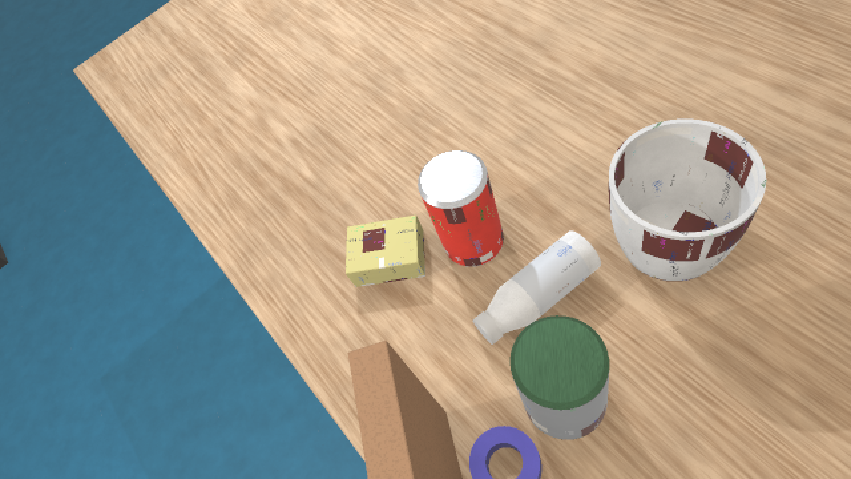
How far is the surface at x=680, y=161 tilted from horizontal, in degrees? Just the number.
84
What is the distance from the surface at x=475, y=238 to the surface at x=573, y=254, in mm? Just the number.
95
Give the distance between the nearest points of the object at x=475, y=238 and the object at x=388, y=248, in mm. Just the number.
23
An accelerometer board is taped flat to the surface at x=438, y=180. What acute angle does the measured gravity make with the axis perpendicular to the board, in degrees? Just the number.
0
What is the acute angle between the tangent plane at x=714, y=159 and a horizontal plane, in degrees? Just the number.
86
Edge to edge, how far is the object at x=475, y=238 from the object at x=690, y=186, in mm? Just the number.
106
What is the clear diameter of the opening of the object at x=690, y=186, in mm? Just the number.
113
